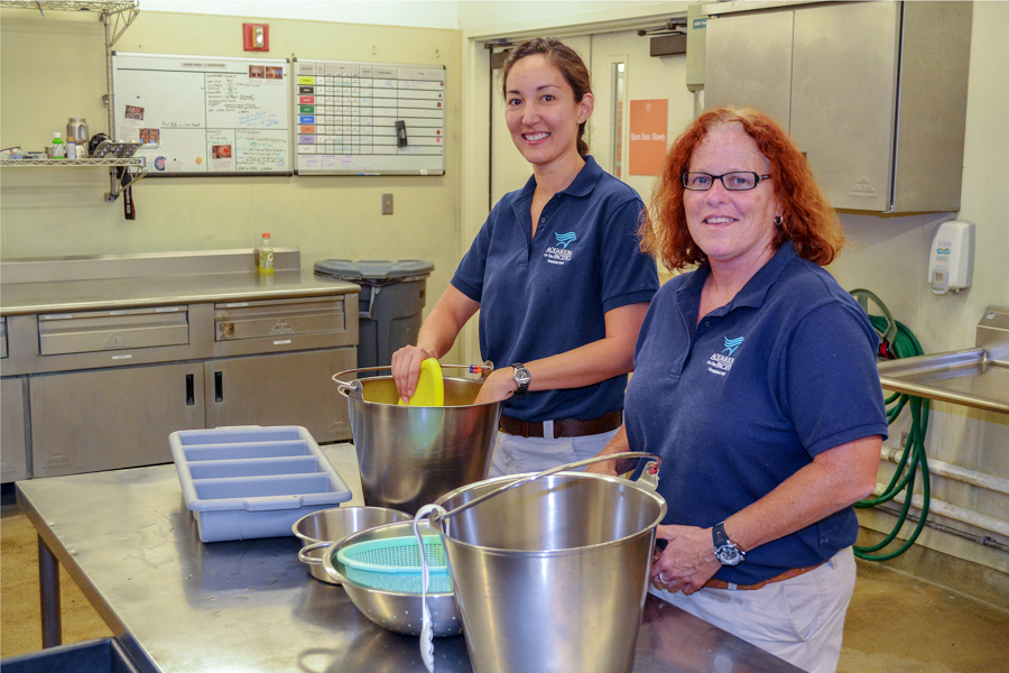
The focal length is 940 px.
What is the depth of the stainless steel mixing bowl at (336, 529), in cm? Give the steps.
Edges: (317, 580), (397, 510)
Real size: about 16.5 cm
Size in pixels = sqrt((397 - 317)^2 + (580 - 510)^2) = 106 px
Distance from the camera = focal length * real size / size in pixels = 940 * 16.5 / 106 = 146.3 cm
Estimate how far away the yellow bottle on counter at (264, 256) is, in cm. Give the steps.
Edges: (265, 232), (265, 274)
Real size: about 21.3 cm
Size in pixels = 274 - 232 = 42 px
Distance from the camera = focal length * real size / size in pixels = 940 * 21.3 / 42 = 476.7 cm
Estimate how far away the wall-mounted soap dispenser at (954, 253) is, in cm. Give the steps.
Edges: (951, 220), (946, 293)
Real size: about 24.4 cm
Size in pixels = sqrt((951 - 946)^2 + (293 - 220)^2) = 73 px
Distance from the camera = focal length * real size / size in pixels = 940 * 24.4 / 73 = 314.2 cm
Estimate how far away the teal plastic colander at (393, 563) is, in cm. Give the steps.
Edges: (339, 569), (446, 561)
Real size: about 14.2 cm
Size in pixels = sqrt((446 - 339)^2 + (569 - 561)^2) = 107 px
Distance from the camera = focal length * real size / size in pixels = 940 * 14.2 / 107 = 124.7 cm
